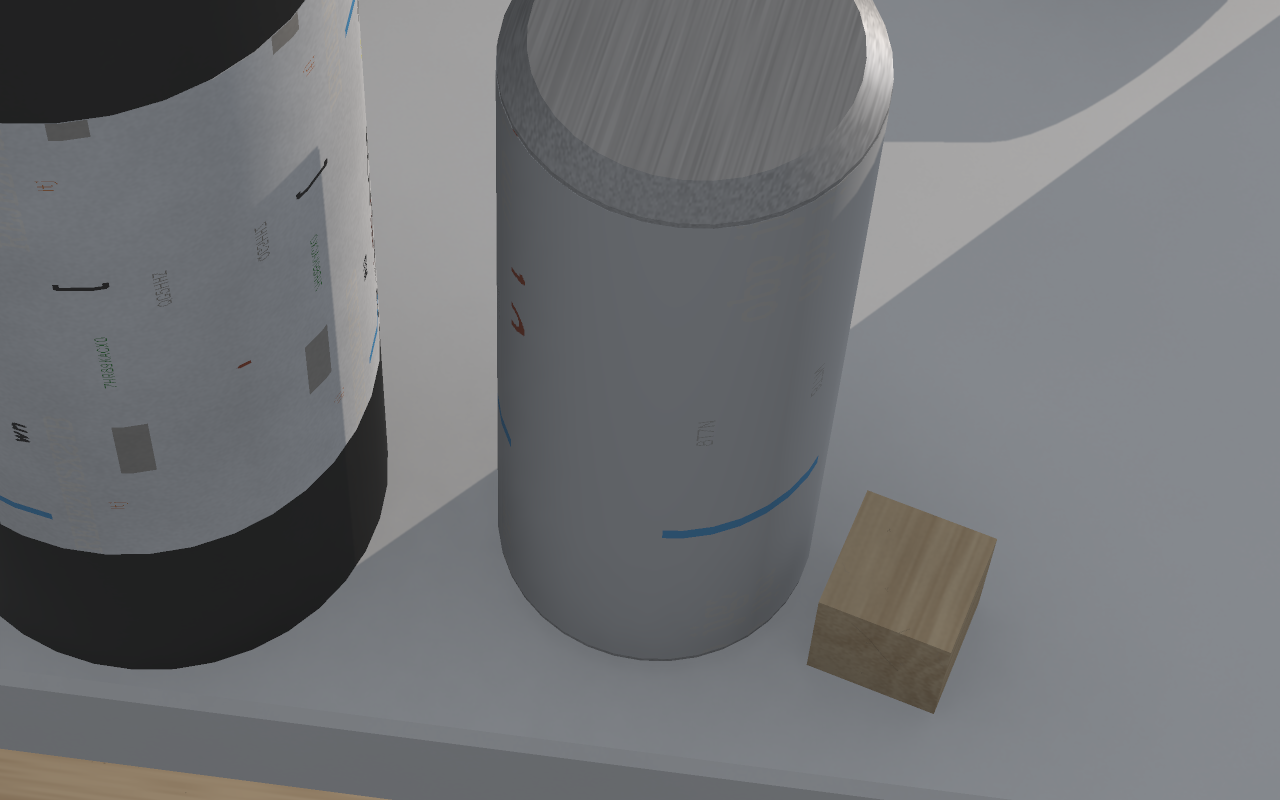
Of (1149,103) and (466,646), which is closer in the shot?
(466,646)

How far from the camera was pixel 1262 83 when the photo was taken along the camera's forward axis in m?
0.565

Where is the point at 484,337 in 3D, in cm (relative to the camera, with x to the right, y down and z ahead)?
(-2.7, -1.1, 52.9)

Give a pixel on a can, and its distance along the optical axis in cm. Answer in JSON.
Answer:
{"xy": [675, 301], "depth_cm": 40.0}

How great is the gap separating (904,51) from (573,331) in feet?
0.560

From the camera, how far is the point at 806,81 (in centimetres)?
39.3

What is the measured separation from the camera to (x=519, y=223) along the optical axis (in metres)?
0.408

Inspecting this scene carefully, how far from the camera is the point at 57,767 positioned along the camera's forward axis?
1396mm

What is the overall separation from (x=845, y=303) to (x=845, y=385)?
0.101m

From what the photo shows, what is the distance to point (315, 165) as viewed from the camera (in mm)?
405

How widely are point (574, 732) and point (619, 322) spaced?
0.344 ft

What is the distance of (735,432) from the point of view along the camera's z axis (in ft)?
1.419

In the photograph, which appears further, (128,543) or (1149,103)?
(1149,103)

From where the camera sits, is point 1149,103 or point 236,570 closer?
point 236,570

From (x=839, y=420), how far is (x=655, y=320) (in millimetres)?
123

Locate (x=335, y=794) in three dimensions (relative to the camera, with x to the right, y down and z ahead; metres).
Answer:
(-0.142, 0.183, 1.394)

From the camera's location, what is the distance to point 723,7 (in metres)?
0.399

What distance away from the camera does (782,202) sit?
386 millimetres
